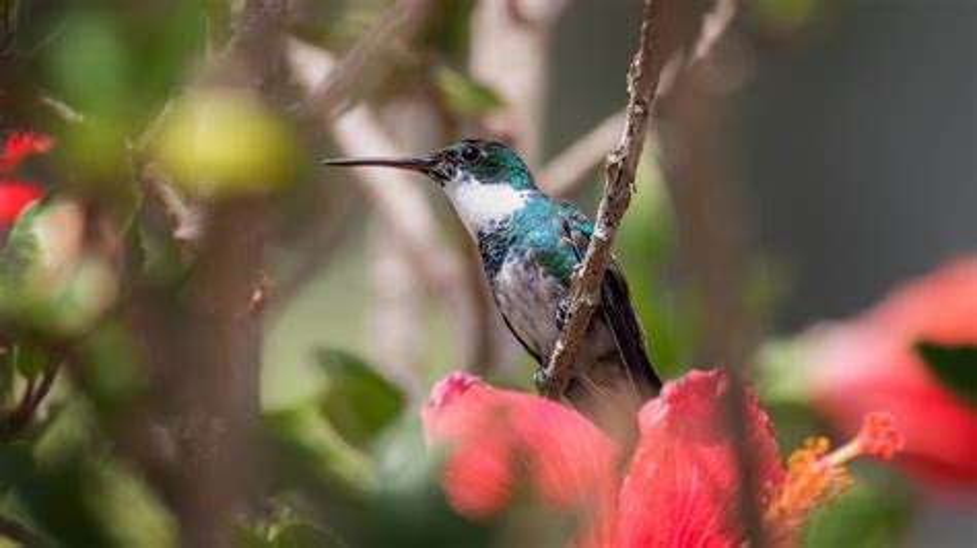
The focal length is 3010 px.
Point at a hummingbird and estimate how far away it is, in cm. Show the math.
Position in the image: (543, 275)
Endpoints: (448, 147), (637, 406)
Size in pixels = √((637 − 448)² + (406 − 147)²) = 321 px
Real size ≈ 6.8 cm
Depth = focal length × real size / size in pixels = 3010 × 6.8 / 321 = 63.8 cm
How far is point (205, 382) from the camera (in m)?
0.358
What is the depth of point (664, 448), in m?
0.425
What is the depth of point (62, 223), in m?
0.427
